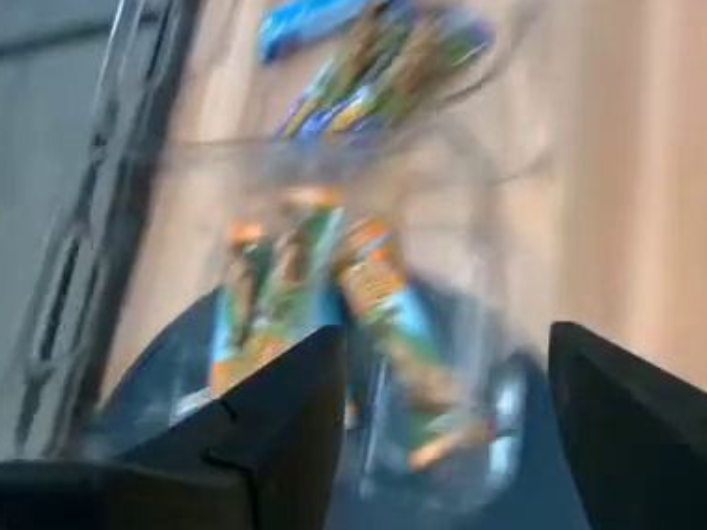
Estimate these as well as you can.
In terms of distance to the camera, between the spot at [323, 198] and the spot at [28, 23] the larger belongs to the spot at [28, 23].
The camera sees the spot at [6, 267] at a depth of 228 cm.
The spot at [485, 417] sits 28 cm from the camera.
